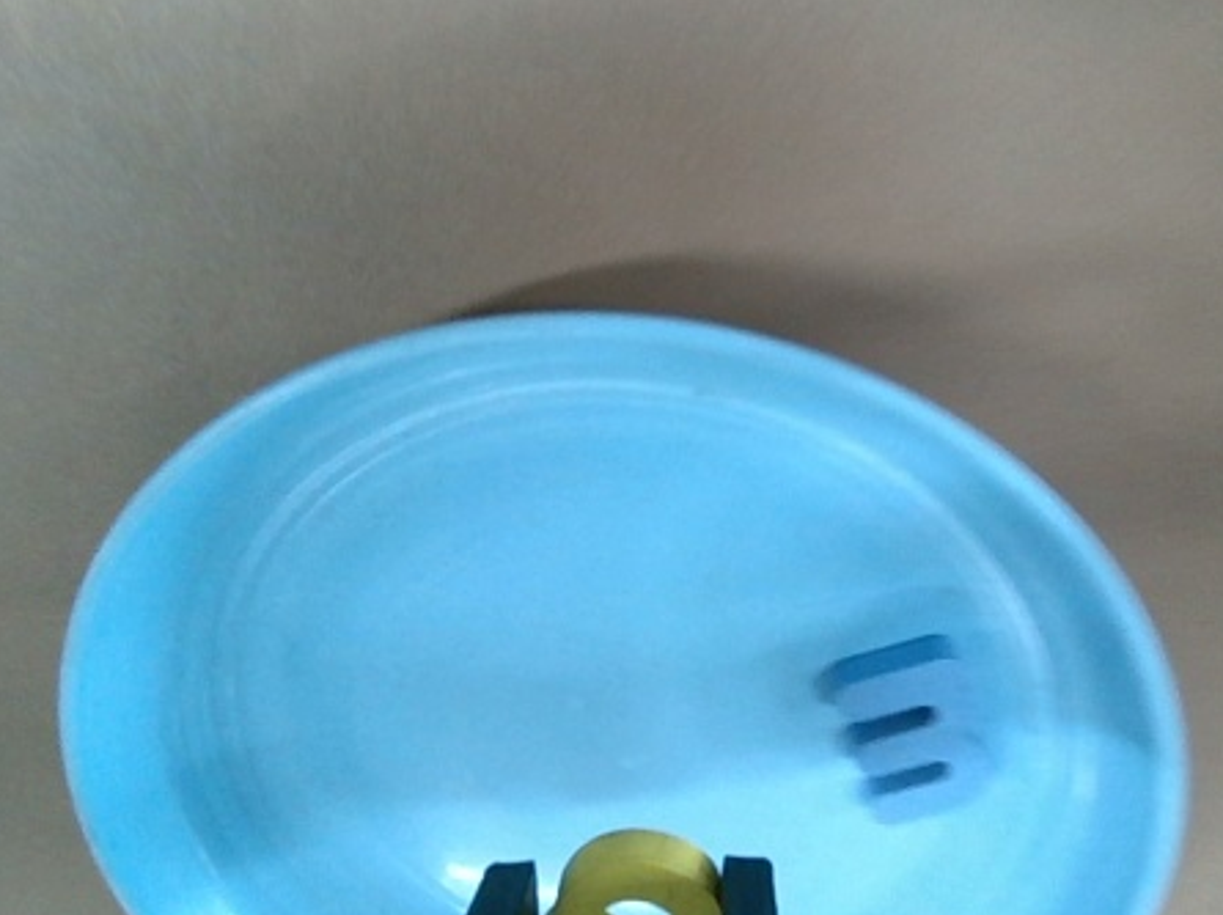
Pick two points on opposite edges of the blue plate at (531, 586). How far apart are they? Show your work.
Actual size ≈ 18.2 cm
Edge pixels: (63, 691), (1162, 660)
Size in pixels = √((1162 − 63)² + (691 − 660)²) = 1099 px
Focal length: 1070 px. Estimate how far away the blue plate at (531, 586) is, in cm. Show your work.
Distance = focal length × actual size / size in pixels = 1070 × 18.2 / 1099 = 17.7 cm
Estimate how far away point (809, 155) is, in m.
0.159
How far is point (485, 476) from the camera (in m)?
0.179
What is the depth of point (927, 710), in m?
0.197
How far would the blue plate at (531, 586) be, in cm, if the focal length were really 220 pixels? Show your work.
Distance = focal length × actual size / size in pixels = 220 × 18.2 / 1099 = 3.6 cm
